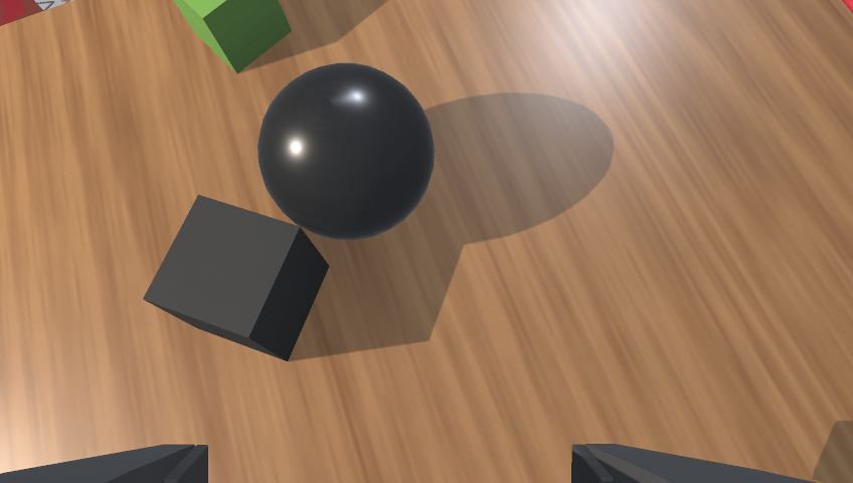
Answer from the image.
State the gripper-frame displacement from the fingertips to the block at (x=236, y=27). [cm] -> left: 7.1, up: 14.3 and forward: 16.3
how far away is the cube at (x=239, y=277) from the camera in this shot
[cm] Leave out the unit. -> 21.3
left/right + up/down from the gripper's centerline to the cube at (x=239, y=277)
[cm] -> left: 5.3 and up: 3.4
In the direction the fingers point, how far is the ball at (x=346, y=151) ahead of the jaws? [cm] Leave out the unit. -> 8.4
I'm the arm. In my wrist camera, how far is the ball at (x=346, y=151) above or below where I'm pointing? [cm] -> up: 7.7
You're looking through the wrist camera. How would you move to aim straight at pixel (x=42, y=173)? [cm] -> left: 16.4 and up: 7.8
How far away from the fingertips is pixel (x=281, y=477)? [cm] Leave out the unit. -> 12.2
